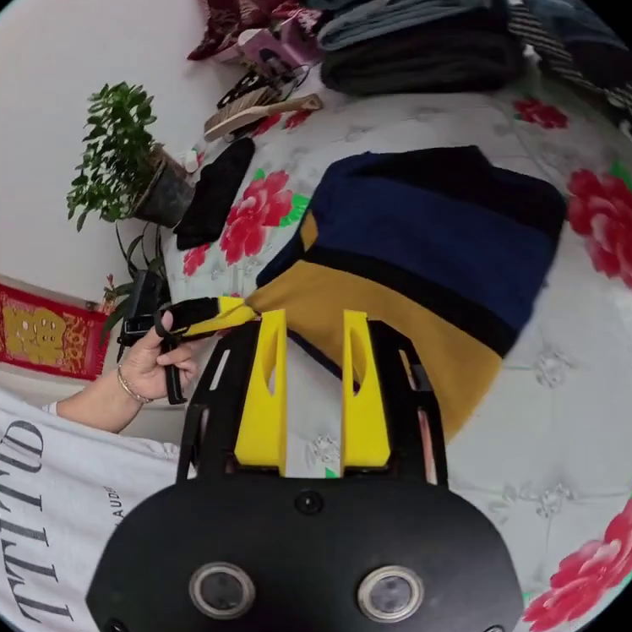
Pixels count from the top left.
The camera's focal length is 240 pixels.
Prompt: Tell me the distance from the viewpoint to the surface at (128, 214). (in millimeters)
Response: around 512 millimeters

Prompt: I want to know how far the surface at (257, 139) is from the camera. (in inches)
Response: around 20.5 inches

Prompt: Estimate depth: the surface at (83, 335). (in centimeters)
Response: around 105.0 centimeters

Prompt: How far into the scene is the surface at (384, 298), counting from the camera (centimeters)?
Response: around 22.6 centimeters

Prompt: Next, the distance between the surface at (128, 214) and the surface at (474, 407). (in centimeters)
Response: around 83.4 centimeters

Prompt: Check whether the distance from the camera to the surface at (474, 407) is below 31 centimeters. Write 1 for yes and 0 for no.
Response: 1

